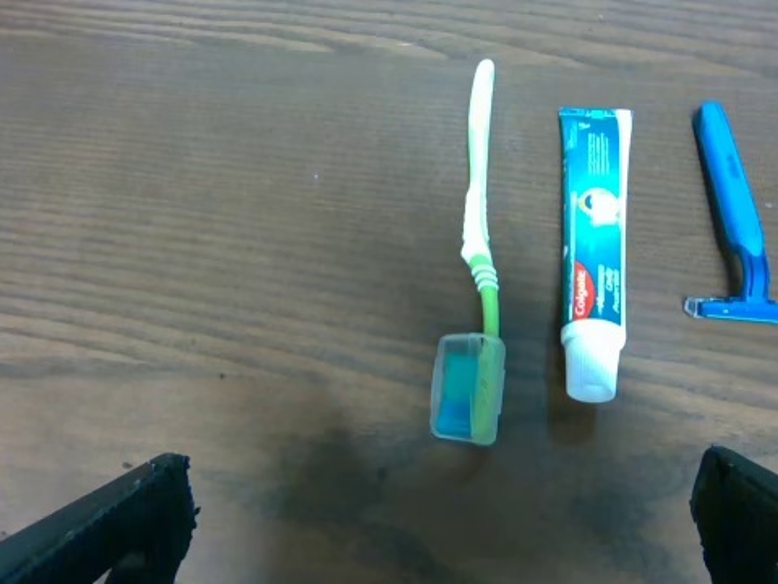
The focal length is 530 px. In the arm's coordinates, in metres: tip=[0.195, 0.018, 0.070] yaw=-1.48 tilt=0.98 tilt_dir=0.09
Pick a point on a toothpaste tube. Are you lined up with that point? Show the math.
Toothpaste tube: at (595, 128)
Going straight down, the gripper lands at: (428, 528)
Gap right in the image ≈ 0.073 m
Gap up in the image ≈ 0.161 m
Image right, in the arm's axes = (cos(yaw), sin(yaw)) = (cos(-1.48), sin(-1.48)) = (0.091, -0.996)
Image up, in the arm's axes = (-sin(yaw), cos(yaw)) = (0.996, 0.091)
Move = gap right × image right + gap up × image up = 0.073 × (0.091, -0.996) + 0.161 × (0.996, 0.091) = (0.167, -0.058) m
Target = tip + move = (0.195, 0.018) + (0.167, -0.058) = (0.362, -0.040) m
Length of the move = √(0.167² + (-0.058)²) = 0.177 m
Lined up (within 0.02 m)? 0.177 ≥ 0.02, so no
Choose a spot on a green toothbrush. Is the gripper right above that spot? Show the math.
Green toothbrush: at (469, 362)
Going straight down, the gripper lands at: (428, 528)
Gap right in the image ≈ 0.014 m
Gap up in the image ≈ 0.051 m
Image right, in the arm's axes = (cos(yaw), sin(yaw)) = (cos(-1.48), sin(-1.48)) = (0.091, -0.996)
Image up, in the arm's axes = (-sin(yaw), cos(yaw)) = (0.996, 0.091)
Move = gap right × image right + gap up × image up = 0.014 × (0.091, -0.996) + 0.051 × (0.996, 0.091) = (0.052, -0.009) m
Target = tip + move = (0.195, 0.018) + (0.052, -0.009) = (0.247, 0.009) m
Length of the move = √(0.052² + (-0.009)²) = 0.053 m
Lined up (within 0.02 m)? 0.053 ≥ 0.02, so no
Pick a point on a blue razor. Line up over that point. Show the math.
Blue razor: at (749, 307)
Going straight down, the gripper lands at: (428, 528)
Gap right in the image ≈ 0.118 m
Gap up in the image ≈ 0.075 m
Image right, in the arm's axes = (cos(yaw), sin(yaw)) = (cos(-1.48), sin(-1.48)) = (0.091, -0.996)
Image up, in the arm's axes = (-sin(yaw), cos(yaw)) = (0.996, 0.091)
Move = gap right × image right + gap up × image up = 0.118 × (0.091, -0.996) + 0.075 × (0.996, 0.091) = (0.085, -0.111) m
Target = tip + move = (0.195, 0.018) + (0.085, -0.111) = (0.280, -0.093) m
Length of the move = √(0.085² + (-0.111)²) = 0.140 m
Lined up to begin with (within 0.02 m)? 0.140 ≥ 0.02, so no
